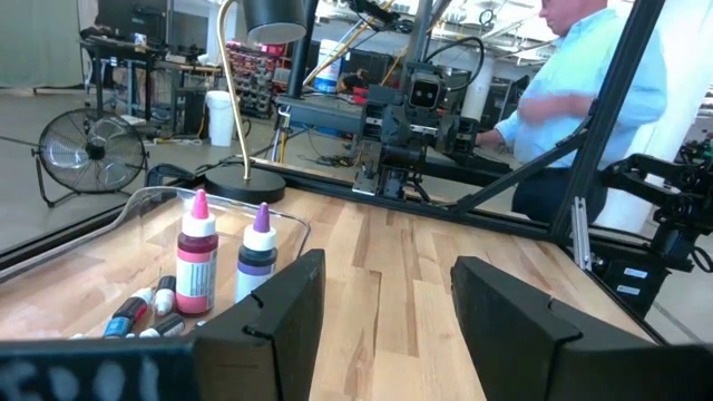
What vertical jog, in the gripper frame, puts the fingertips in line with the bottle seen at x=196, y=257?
4.1 in down
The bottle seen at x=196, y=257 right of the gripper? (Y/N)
N
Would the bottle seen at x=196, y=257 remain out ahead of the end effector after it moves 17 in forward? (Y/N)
N
